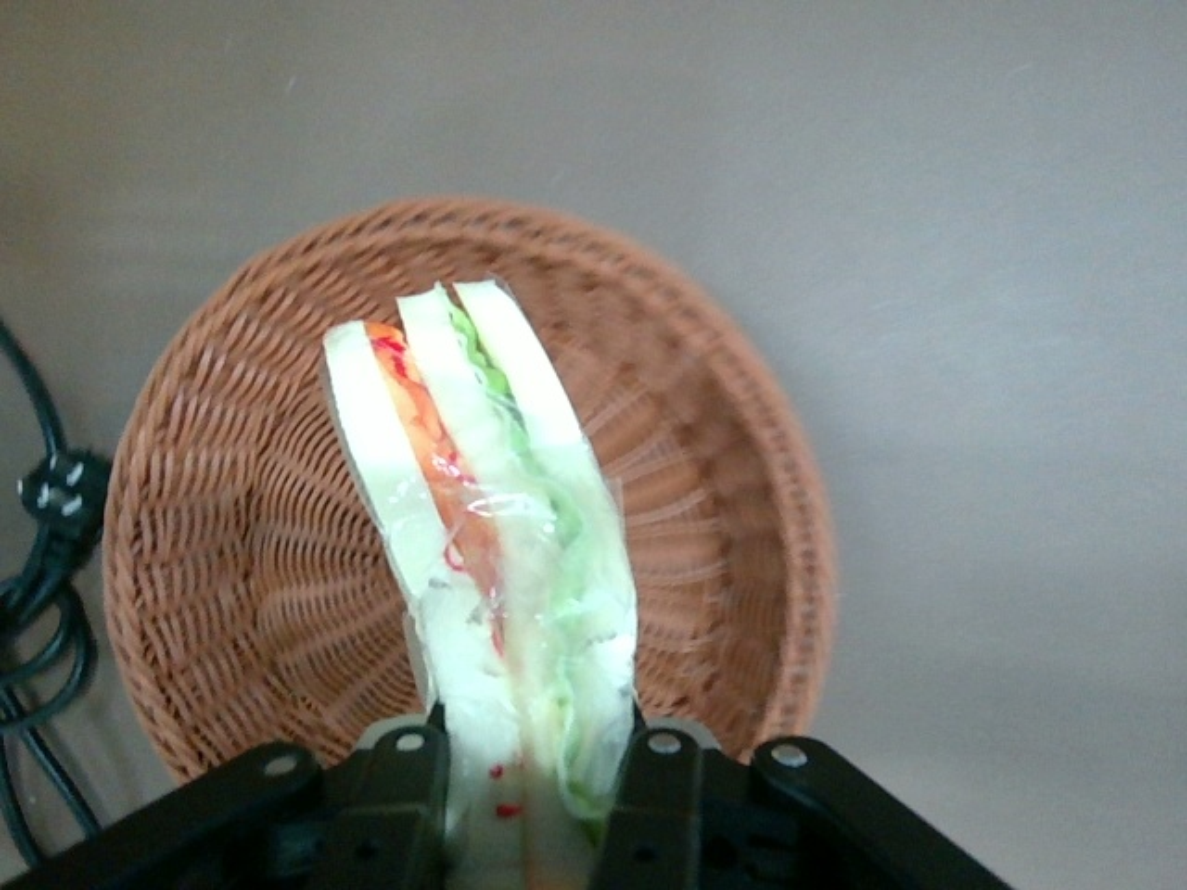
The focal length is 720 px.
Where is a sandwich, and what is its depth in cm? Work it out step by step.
Pixel: (479, 483)
Edges: (407, 610), (626, 555)
Apparent size = √((626 − 407)² + (610 − 555)²) = 226 px
Actual size ≈ 4.5 cm
Depth = focal length × actual size ÷ apparent size = 720 × 4.5 ÷ 226 = 14.3 cm
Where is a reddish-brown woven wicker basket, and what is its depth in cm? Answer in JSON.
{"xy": [256, 607], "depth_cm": 33.7}
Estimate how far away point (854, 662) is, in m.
0.32
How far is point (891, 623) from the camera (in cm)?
31.7
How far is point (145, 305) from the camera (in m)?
0.34
